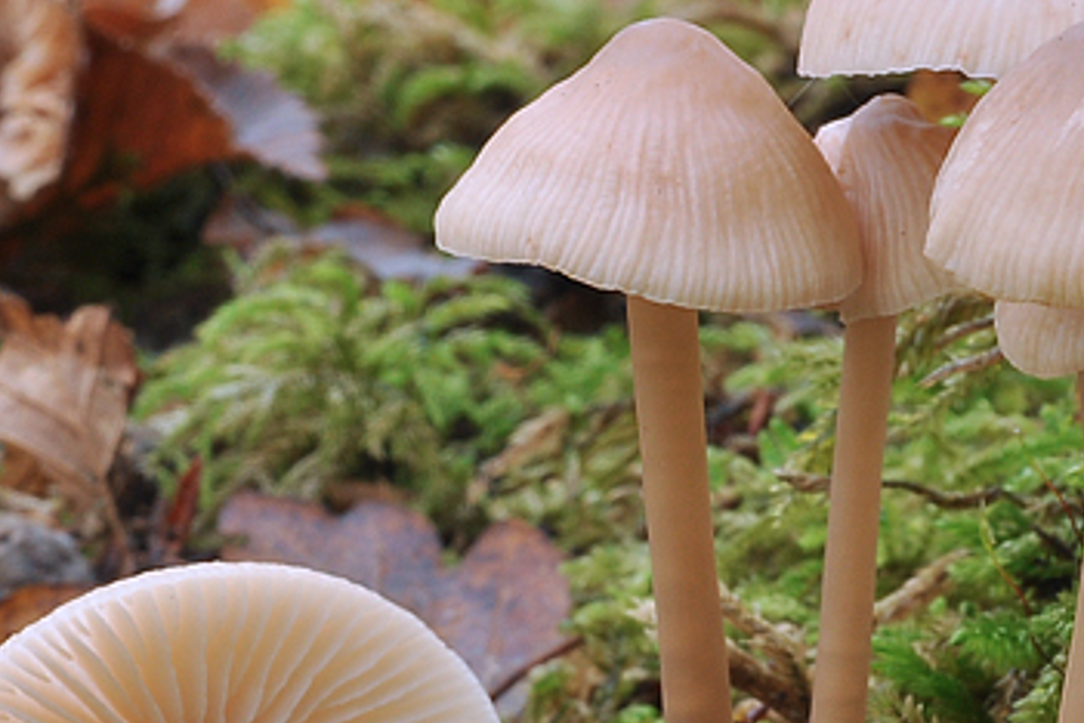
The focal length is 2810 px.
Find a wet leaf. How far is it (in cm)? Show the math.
Pixel: (421, 576)
Endpoints: (226, 505), (563, 619)
Apparent span = √((563 − 226)² + (619 − 505)²) = 356 px
True span ≈ 3.2 cm
Depth = focal length × true span ÷ apparent span = 2810 × 3.2 ÷ 356 = 25.3 cm
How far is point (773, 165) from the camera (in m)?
0.173
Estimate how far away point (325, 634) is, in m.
0.191
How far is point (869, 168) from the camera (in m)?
0.181
